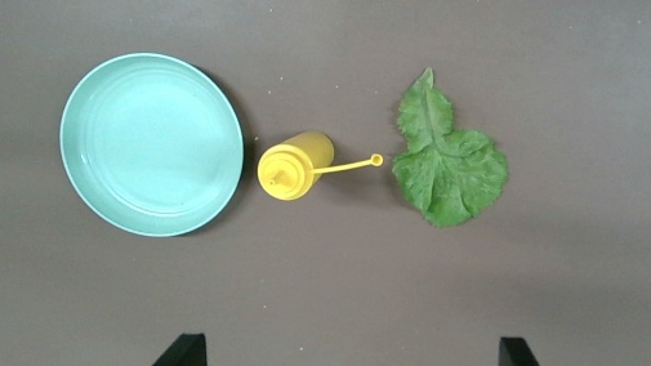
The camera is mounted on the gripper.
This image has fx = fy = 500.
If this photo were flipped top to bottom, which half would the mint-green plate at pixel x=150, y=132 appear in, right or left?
left

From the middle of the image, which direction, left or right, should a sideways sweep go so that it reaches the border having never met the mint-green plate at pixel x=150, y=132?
right

